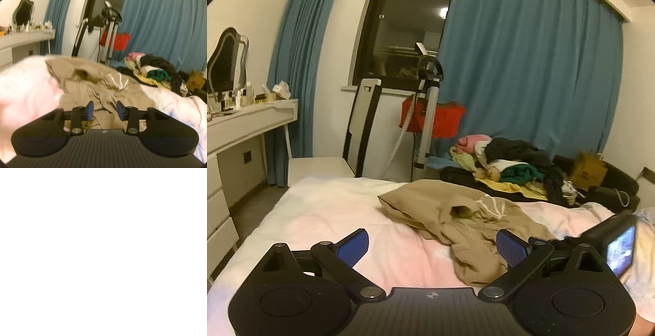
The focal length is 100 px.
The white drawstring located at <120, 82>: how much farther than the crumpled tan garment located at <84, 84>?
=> approx. 57 millimeters
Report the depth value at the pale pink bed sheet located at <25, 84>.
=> approx. 242 millimeters
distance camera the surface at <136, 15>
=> approx. 1013 millimeters
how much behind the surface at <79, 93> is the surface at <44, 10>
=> approx. 905 millimeters
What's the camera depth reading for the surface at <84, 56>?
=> approx. 1520 millimeters
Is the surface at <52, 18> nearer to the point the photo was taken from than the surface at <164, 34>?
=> no
